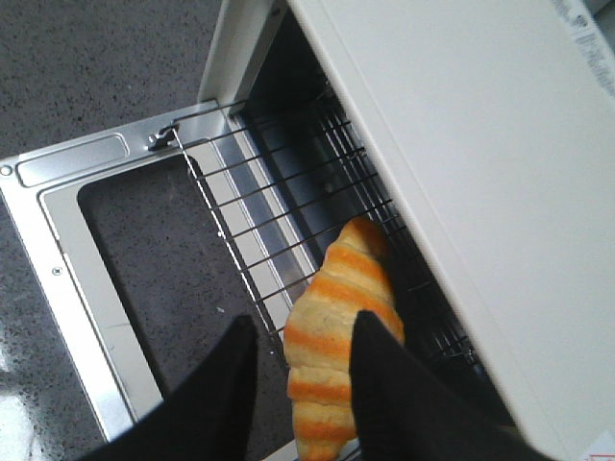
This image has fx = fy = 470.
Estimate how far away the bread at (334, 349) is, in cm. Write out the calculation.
Real span: about 12.6 cm
Opposite edges: (294, 431), (386, 245)
Span in pixels = sqrt((386 - 294)^2 + (431 - 245)^2) = 208 px
Depth = focal length * real span / span in pixels = 470 * 12.6 / 208 = 28.5 cm
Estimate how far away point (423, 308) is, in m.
0.385
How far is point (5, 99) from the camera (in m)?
0.351
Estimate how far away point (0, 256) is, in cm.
31.8
